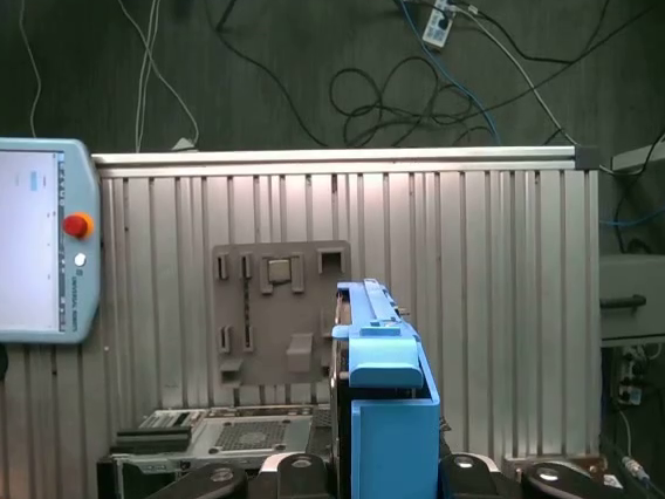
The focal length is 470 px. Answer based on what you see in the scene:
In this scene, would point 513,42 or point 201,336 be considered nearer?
point 201,336

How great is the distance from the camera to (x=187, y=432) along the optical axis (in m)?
0.584

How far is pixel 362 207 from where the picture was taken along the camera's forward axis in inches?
28.35

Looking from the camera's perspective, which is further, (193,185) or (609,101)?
(609,101)

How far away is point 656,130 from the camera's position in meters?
1.571

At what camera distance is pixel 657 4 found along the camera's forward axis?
5.122 ft

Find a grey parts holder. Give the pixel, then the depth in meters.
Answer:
[279,306], 0.712 meters

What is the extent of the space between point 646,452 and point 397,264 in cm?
147.1

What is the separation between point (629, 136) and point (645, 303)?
2.302 feet

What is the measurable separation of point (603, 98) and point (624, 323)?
834 mm

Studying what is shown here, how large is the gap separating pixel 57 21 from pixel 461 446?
175.4 cm

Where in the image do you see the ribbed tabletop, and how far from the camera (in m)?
(499, 271), 0.724 m

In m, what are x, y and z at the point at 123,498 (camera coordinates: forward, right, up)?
(0.543, -0.245, -0.292)

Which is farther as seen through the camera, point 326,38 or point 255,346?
point 326,38

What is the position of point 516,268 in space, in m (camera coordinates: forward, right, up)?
(0.724, 0.291, -0.031)

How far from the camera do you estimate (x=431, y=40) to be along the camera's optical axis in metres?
1.536

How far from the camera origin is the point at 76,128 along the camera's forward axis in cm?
156.0

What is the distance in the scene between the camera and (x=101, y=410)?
2.362 feet

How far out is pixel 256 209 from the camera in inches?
28.28
